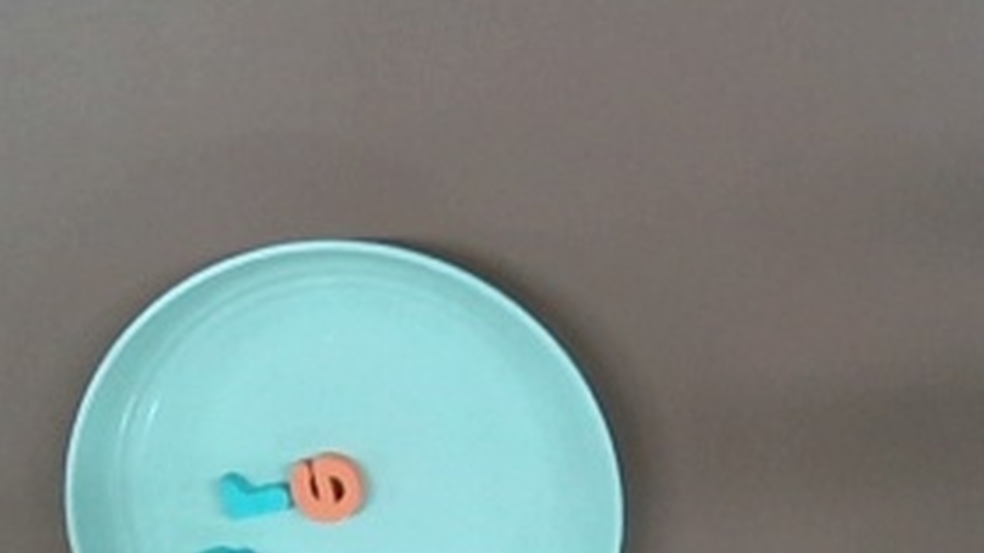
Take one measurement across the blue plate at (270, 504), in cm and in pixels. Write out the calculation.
Actual span ~ 19.7 cm
Endpoints: (68, 504), (621, 504)
Span in pixels = 621 - 68 = 553 px
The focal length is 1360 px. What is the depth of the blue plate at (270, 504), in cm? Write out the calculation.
Distance from the camera = focal length * actual span / span in pixels = 1360 * 19.7 / 553 = 48.4 cm
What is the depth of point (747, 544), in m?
0.501
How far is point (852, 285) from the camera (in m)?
0.479
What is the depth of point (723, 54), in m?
0.464
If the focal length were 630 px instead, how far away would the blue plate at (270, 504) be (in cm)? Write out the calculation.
Distance from the camera = focal length * actual span / span in pixels = 630 * 19.7 / 553 = 22.4 cm
